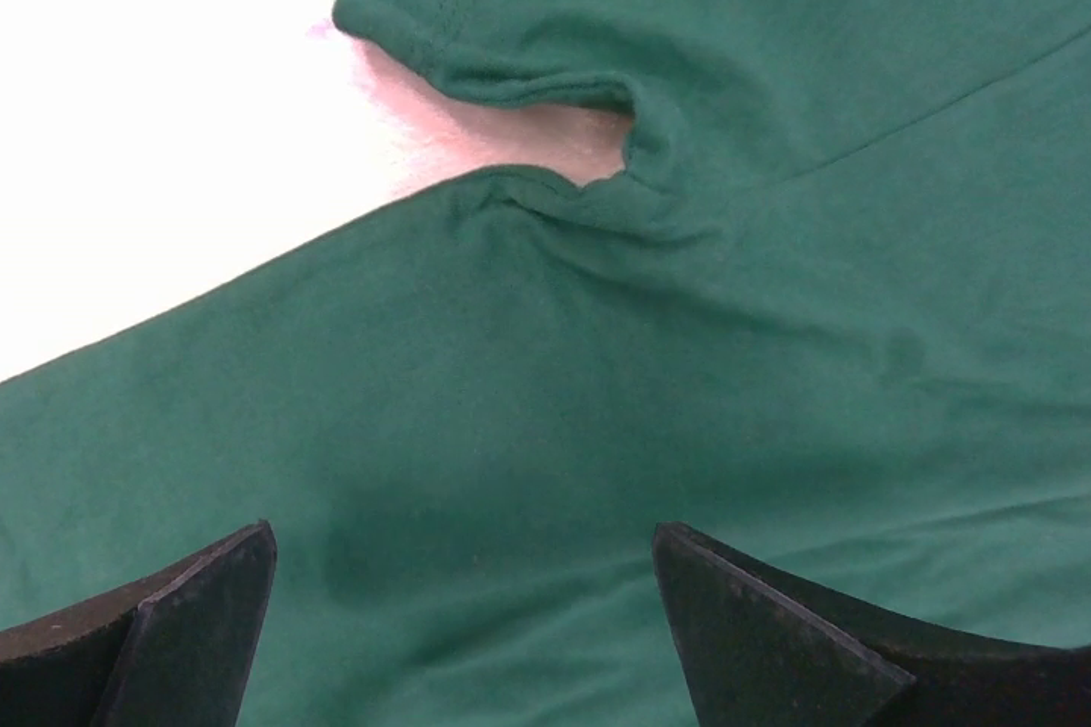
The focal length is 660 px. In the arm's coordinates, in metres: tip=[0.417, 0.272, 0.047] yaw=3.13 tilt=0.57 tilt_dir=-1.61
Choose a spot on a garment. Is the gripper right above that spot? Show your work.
Garment: pixel (758, 341)
Where the gripper would land: (461, 491)
Error right in the picture ≈ 0.075 m
Error up in the picture ≈ 0.040 m
Picture right, in the arm's axes = (cos(yaw), sin(yaw)) = (cos(3.13), sin(3.13)) = (-1.000, 0.012)
Picture up, in the arm's axes = (-sin(yaw), cos(yaw)) = (-0.012, -1.000)
Move = error right · picture right + error up · picture up = 0.075 · (-1.000, 0.012) + 0.040 · (-0.012, -1.000) = (-0.075, -0.039) m
Target = tip + move = (0.417, 0.272) + (-0.075, -0.039) = (0.342, 0.233) m
Distance to move = √((-0.075)² + (-0.039)²) = 0.085 m
Lined up (within 0.02 m)? 0.085 ≥ 0.02, so no
